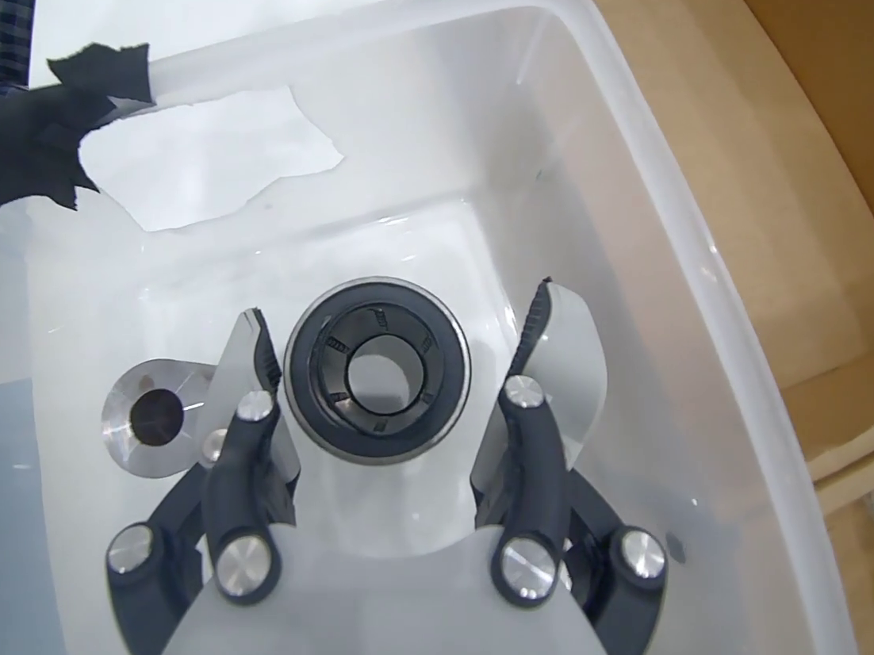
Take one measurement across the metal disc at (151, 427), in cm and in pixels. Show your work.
Physical size ≈ 3.7 cm
Edges: (144, 476), (163, 359)
Apparent size = √((163 - 144)² + (476 - 359)²) = 119 px
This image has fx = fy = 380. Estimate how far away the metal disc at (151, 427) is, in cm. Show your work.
Distance = focal length × physical size / apparent size = 380 × 3.7 / 119 = 11.8 cm
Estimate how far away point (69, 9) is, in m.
0.223
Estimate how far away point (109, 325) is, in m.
0.179
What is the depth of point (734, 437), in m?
0.076
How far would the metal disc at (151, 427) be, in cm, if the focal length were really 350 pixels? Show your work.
Distance = focal length × physical size / apparent size = 350 × 3.7 / 119 = 10.9 cm
